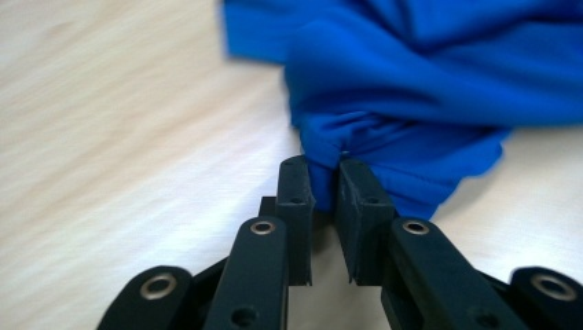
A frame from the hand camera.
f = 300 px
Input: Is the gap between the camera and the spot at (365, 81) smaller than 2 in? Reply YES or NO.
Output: NO.
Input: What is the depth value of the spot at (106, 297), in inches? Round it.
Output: 4 in.
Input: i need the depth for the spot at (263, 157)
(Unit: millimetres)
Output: 125 mm.
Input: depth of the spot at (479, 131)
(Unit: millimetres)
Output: 103 mm.
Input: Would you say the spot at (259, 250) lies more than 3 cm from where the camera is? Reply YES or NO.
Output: YES.
